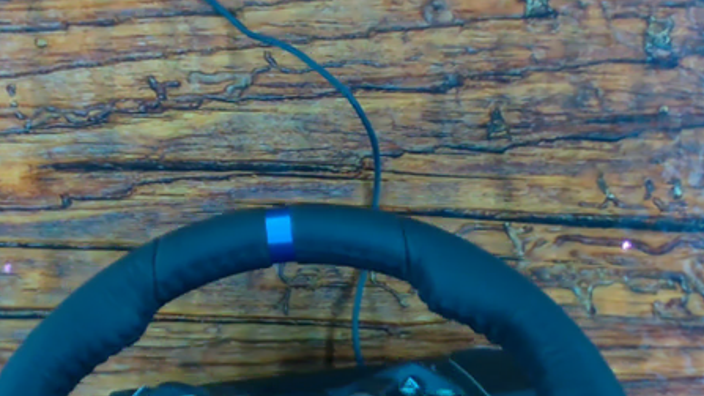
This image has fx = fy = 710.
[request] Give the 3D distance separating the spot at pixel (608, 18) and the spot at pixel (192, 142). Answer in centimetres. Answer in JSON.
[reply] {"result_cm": 25.3}
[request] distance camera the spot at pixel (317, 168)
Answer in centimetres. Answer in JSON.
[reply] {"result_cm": 42.5}
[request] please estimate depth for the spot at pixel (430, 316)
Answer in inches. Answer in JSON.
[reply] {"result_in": 17.2}
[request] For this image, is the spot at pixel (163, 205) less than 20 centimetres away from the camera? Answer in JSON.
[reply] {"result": false}
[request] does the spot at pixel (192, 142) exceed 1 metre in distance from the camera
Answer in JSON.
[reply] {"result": false}
